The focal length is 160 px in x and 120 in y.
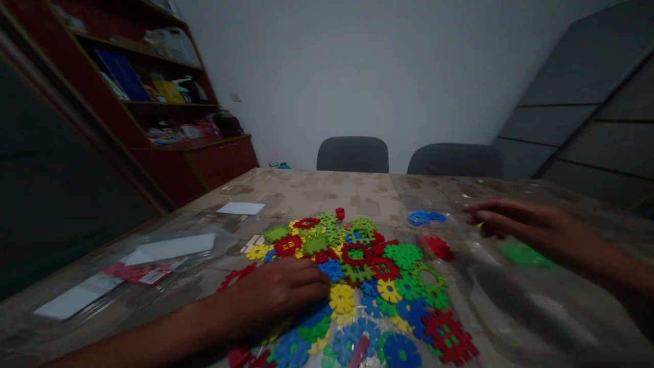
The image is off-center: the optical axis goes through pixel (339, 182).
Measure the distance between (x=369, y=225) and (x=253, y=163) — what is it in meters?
1.722

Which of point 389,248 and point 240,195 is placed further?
point 240,195

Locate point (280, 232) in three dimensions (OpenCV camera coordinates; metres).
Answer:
(-0.135, 0.152, 0.367)

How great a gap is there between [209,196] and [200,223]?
0.183 metres

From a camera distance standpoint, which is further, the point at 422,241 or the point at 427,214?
the point at 427,214

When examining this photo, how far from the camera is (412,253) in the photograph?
31.3 centimetres

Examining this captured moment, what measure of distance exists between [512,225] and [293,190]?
520 mm

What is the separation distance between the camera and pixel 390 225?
40.1 cm

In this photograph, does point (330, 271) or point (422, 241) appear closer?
point (330, 271)

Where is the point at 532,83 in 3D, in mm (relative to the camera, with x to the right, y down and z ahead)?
(1529, -1030, 1270)

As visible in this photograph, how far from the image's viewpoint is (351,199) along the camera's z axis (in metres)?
0.520

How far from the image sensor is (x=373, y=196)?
0.535m

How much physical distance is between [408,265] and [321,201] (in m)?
0.308

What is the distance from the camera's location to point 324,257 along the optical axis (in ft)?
0.941

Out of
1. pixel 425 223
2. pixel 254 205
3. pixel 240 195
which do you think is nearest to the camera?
pixel 425 223

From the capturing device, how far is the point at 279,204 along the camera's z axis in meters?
0.485

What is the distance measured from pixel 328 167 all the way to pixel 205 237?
2.055 ft

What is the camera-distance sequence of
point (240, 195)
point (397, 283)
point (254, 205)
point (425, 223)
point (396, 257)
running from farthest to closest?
point (240, 195), point (254, 205), point (425, 223), point (396, 257), point (397, 283)

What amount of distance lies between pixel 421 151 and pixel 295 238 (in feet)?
2.396

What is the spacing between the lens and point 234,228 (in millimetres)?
378

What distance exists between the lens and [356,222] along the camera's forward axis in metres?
0.379

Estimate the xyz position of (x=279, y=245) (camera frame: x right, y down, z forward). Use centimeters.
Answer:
(-12.5, 17.3, 33.2)

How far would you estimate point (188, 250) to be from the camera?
0.316 meters
